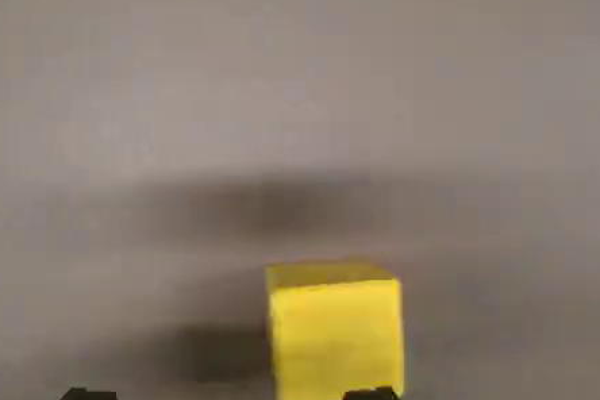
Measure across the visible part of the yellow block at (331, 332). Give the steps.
Actual size ≈ 5.0 cm
Opposite edges: (272, 337), (402, 328)
Apparent size = √((402 - 272)² + (337 - 328)²) = 130 px
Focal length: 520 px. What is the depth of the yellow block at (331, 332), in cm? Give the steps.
Distance from the camera = focal length · actual size / apparent size = 520 · 5.0 / 130 = 20.0 cm
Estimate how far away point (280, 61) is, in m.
0.236
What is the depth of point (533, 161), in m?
0.247
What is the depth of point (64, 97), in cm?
23.3
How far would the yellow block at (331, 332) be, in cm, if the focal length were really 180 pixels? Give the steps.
Distance from the camera = focal length · actual size / apparent size = 180 · 5.0 / 130 = 6.9 cm
